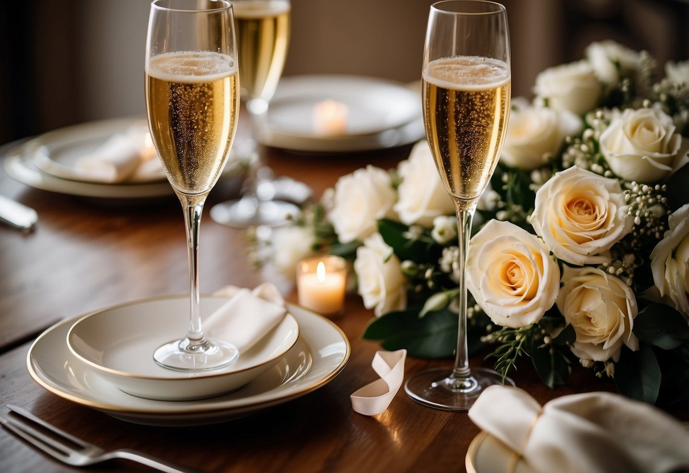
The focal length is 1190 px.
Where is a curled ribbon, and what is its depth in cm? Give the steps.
Location: (381, 386)
Endpoints: (362, 414), (402, 349)
Apparent span = sqrt((402 - 362)**2 + (414 - 349)**2) = 76 px
True span ~ 6.2 cm
Distance = focal length * true span / apparent span = 1190 * 6.2 / 76 = 97.1 cm
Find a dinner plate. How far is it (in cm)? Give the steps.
Location: (247, 401)
Endpoints: (41, 384), (343, 365)
Apparent span = sqrt((343 - 41)**2 + (384 - 365)**2) = 303 px
True span ~ 24.5 cm
Distance = focal length * true span / apparent span = 1190 * 24.5 / 303 = 96.2 cm
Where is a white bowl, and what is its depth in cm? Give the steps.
Location: (154, 328)
Endpoints: (67, 340), (280, 357)
Apparent span = sqrt((280 - 67)**2 + (357 - 340)**2) = 214 px
True span ~ 17.9 cm
Distance = focal length * true span / apparent span = 1190 * 17.9 / 214 = 99.5 cm
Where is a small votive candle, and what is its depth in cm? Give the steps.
Location: (322, 284)
Endpoints: (320, 256), (324, 315)
Apparent span = sqrt((324 - 320)**2 + (315 - 256)**2) = 59 px
True span ~ 5.7 cm
Distance = focal length * true span / apparent span = 1190 * 5.7 / 59 = 115.0 cm
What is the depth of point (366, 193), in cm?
118.9
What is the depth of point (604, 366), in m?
1.019
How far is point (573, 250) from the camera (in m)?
0.975
